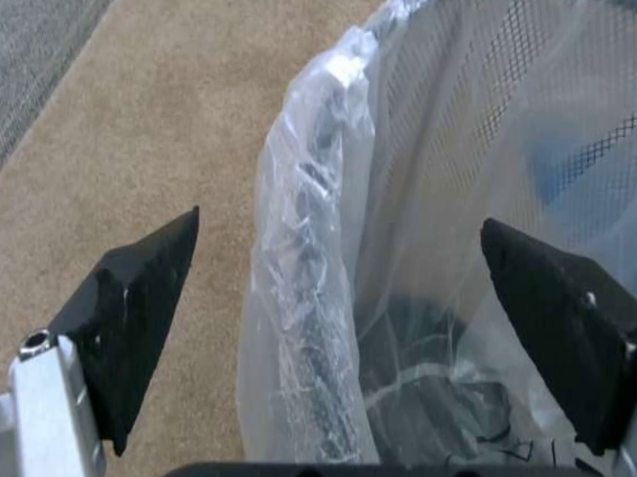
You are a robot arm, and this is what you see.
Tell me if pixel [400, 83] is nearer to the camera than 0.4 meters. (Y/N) Y
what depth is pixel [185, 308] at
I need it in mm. About 353 millimeters.
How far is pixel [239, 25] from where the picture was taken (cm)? I'd estimate 52.3 centimeters.
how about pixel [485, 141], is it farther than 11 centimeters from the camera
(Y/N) Y
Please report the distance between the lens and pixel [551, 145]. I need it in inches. Approximately 8.2 inches.
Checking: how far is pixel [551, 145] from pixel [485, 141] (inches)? About 1.4 inches, straight-line.
